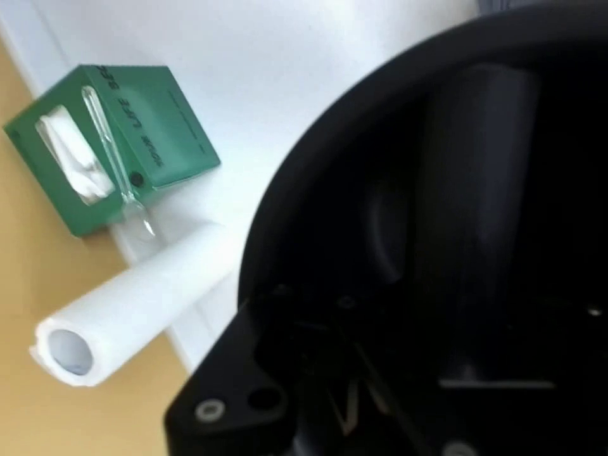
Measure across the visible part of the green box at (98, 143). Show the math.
Real size ≈ 15.9 cm
Endpoints: (36, 178), (184, 96)
Size in pixels = √((184 - 36)² + (178 - 96)²) = 169 px
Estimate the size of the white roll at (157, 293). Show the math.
Real size ≈ 22.7 cm
Endpoints: (45, 369), (235, 242)
Size in pixels = √((235 - 45)² + (369 - 242)²) = 229 px
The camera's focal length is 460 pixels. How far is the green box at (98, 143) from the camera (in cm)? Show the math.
Depth = focal length · real size / size in pixels = 460 · 15.9 / 169 = 43.3 cm
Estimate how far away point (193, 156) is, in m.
0.470
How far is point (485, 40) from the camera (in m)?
0.109
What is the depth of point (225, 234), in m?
0.535
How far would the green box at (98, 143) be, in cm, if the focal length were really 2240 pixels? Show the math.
Depth = focal length · real size / size in pixels = 2240 · 15.9 / 169 = 210.7 cm
